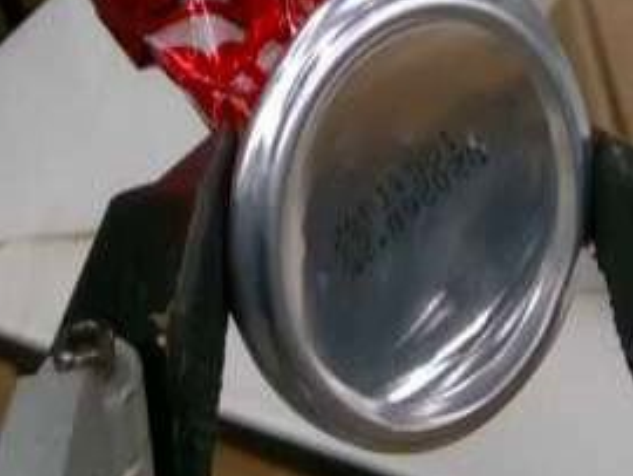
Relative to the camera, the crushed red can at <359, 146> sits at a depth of 5 inches.
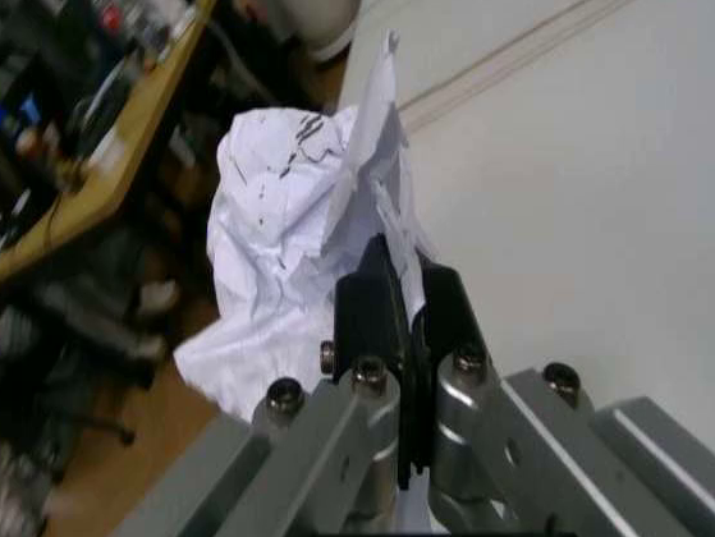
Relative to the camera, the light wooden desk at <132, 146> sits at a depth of 42 inches.
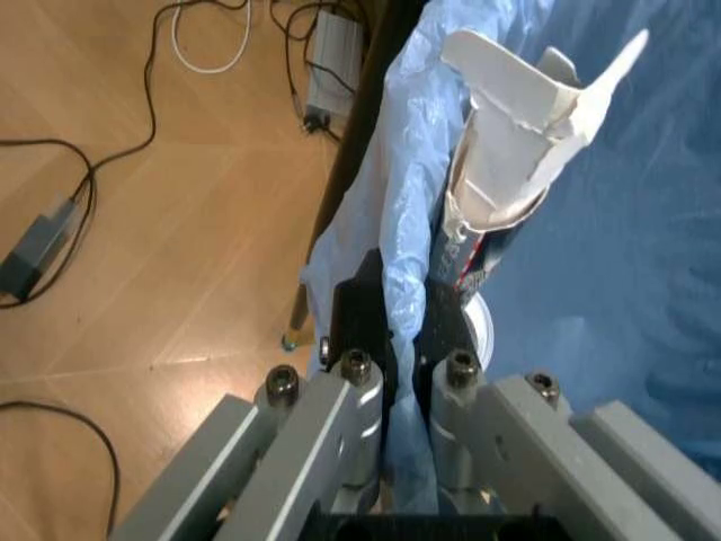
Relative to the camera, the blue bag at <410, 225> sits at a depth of 4 inches.
